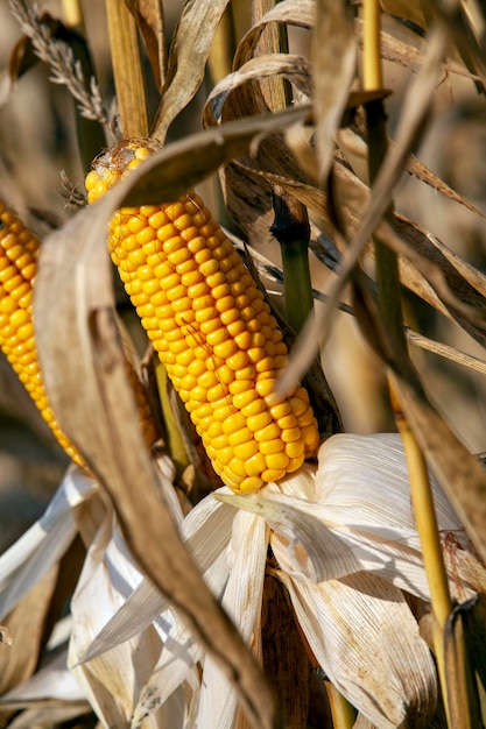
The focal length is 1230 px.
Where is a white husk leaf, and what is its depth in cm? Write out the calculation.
Position in the image: (367, 645)
Edge pixels: (283, 573), (421, 712)
Apparent span = sqrt((421 - 283)^2 + (712 - 573)^2) = 196 px
True span ≈ 9.0 cm
Distance = focal length * true span / apparent span = 1230 * 9.0 / 196 = 56.5 cm
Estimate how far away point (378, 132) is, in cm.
46.6
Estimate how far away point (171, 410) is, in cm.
71.3
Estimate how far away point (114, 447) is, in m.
0.428
